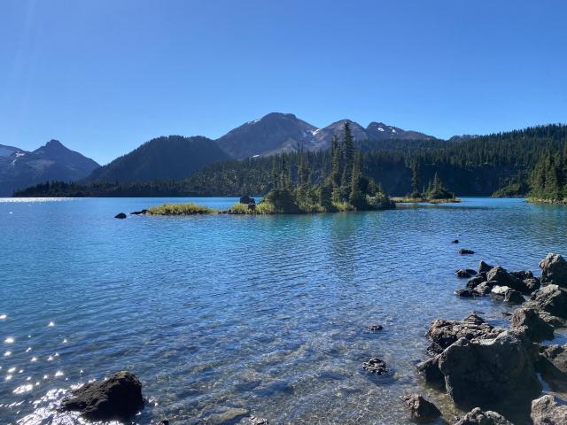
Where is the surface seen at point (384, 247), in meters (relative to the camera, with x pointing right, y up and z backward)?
(12.36, -4.26, -48.34)

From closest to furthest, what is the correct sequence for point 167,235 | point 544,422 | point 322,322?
1. point 544,422
2. point 322,322
3. point 167,235

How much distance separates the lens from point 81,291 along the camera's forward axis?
1086 inches

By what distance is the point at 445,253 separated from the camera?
45375 mm

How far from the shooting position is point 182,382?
14.7m

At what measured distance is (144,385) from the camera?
14469mm

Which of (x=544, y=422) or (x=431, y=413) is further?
(x=431, y=413)

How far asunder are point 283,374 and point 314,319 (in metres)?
6.82

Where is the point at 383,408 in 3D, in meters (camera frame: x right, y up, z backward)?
(3.32, -6.54, -13.23)

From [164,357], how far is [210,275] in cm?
1587

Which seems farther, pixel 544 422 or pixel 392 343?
pixel 392 343

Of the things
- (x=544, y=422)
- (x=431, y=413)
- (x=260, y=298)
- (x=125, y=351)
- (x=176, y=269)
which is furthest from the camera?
(x=176, y=269)

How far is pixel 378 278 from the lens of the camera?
31.8 metres

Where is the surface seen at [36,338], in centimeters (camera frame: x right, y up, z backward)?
(-1176, -602, -1891)

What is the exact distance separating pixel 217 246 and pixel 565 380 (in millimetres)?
39094

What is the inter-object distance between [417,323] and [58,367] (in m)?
17.1

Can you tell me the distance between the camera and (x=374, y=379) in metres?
15.1

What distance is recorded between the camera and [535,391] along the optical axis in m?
13.7

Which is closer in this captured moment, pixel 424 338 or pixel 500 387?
pixel 500 387

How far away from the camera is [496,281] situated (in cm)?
2875

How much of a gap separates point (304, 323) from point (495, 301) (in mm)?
13875

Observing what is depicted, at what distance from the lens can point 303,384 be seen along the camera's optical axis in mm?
14672

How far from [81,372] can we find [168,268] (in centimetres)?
2066
